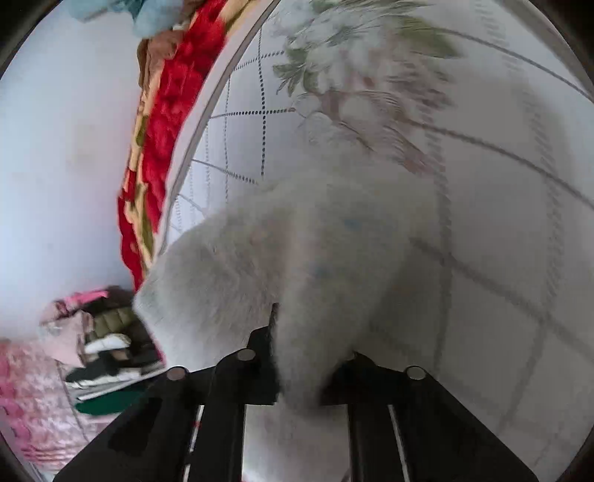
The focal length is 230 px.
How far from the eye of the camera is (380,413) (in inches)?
2.03

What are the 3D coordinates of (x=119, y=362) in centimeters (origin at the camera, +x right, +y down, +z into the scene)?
(-118.0, 74.2, 106.1)

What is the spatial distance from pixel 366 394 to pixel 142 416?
7.3 cm

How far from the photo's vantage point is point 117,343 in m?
1.052

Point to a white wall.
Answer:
(67, 148)

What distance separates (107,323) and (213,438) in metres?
1.699

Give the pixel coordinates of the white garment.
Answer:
(282, 252)

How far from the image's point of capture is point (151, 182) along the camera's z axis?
1.490 ft

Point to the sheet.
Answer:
(483, 185)

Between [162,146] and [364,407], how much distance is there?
1.797ft

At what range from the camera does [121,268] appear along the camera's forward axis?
4.130ft

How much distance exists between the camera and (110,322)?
1.119 meters

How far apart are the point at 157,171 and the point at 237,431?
53.7 centimetres

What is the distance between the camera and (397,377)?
65mm

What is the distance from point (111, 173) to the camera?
73.4cm

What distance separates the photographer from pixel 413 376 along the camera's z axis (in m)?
0.063

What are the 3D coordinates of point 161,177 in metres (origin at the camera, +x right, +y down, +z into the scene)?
(-0.296, -0.164, 0.424)
